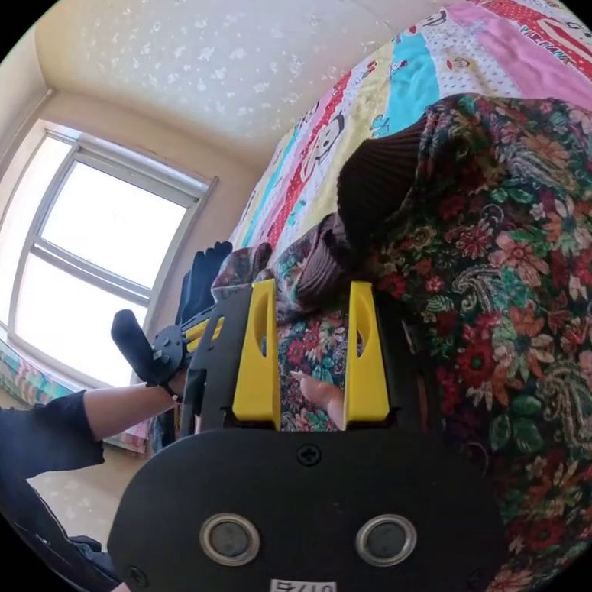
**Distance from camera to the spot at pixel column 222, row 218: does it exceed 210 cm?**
no

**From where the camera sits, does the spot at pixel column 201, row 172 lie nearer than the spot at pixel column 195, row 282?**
no

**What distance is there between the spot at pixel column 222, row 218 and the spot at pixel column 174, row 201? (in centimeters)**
42.6

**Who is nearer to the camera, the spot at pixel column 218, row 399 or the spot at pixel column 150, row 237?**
spot at pixel column 218, row 399

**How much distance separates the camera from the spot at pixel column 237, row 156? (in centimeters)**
116.6

